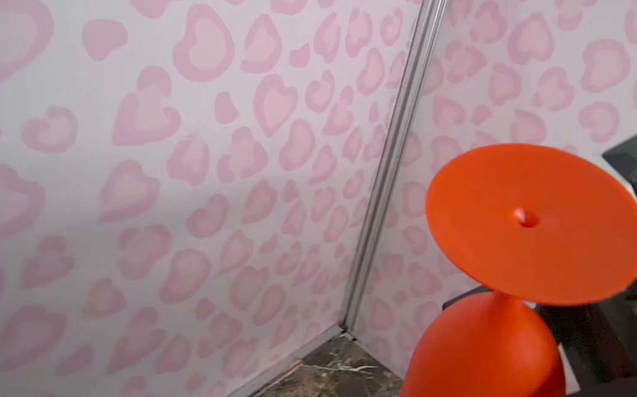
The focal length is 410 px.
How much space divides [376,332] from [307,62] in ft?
1.928

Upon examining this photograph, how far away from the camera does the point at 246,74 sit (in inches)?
19.90

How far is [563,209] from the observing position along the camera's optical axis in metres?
0.134

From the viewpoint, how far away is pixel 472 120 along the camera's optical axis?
699mm

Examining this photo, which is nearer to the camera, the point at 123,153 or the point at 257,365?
the point at 123,153

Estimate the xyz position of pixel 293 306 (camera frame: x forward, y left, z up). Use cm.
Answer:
(76.4, 4.0, -18.6)

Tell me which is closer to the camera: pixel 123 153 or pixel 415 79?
pixel 123 153

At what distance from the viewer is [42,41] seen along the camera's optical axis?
14.22 inches

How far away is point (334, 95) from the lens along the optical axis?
63.0 cm

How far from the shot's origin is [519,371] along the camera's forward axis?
16.7 cm

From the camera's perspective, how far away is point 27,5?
0.346 m

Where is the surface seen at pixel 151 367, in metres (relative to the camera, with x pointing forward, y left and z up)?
(0.568, 0.209, -0.206)

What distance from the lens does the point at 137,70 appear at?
0.419 metres

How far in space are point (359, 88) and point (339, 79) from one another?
2.21 inches

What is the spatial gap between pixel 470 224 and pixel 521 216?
2.0cm

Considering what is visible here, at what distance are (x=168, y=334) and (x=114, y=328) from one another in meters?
0.079

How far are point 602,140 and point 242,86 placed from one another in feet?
1.746

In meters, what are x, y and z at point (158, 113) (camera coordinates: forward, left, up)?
(0.448, 0.157, 0.080)

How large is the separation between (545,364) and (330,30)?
502 millimetres

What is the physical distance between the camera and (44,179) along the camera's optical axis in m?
0.398

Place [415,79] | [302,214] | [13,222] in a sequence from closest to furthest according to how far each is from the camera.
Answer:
[13,222]
[302,214]
[415,79]

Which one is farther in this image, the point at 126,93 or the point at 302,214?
the point at 302,214

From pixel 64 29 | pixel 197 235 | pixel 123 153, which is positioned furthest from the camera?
pixel 197 235
